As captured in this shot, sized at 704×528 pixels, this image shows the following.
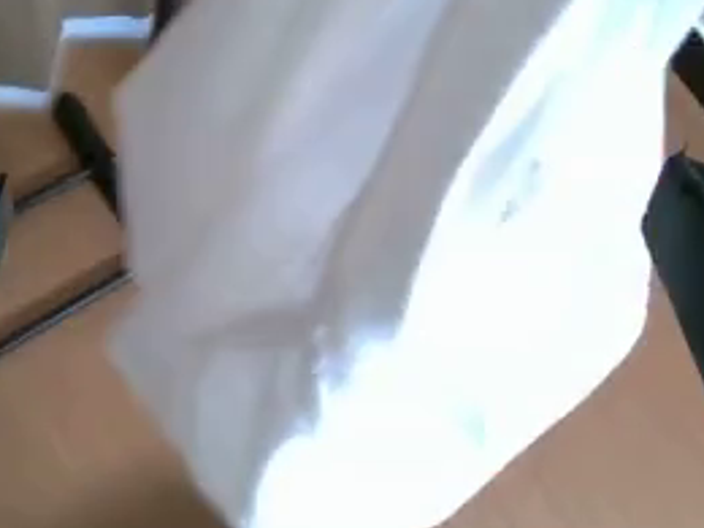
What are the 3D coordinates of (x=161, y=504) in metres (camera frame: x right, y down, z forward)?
(-0.261, 0.325, 1.188)

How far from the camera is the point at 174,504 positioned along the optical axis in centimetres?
119.2

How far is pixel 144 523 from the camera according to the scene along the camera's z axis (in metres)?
1.174

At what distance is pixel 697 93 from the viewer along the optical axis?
1668 millimetres

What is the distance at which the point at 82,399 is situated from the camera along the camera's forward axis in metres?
1.199

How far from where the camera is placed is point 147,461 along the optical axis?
3.935 feet

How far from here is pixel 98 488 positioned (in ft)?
3.842

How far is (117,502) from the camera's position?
117.3 centimetres

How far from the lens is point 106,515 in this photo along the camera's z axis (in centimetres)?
116.3

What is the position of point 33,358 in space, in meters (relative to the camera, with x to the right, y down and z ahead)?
(-0.443, 0.131, 1.196)

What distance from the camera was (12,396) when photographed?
3.849 ft
